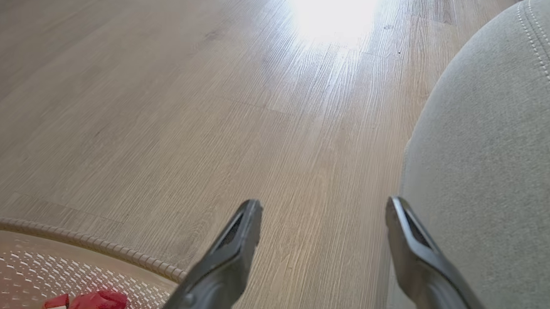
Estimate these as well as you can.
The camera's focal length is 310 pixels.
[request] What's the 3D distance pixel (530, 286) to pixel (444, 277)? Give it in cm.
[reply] 9.1 centimetres
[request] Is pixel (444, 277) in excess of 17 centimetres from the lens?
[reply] No
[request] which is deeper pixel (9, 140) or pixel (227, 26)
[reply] Pixel (227, 26)
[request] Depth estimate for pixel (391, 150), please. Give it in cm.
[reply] 56.7 centimetres
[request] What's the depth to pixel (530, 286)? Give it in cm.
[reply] 12.0 centimetres
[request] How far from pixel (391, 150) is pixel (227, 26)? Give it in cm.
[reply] 56.2 centimetres
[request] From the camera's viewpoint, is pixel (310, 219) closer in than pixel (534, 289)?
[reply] No
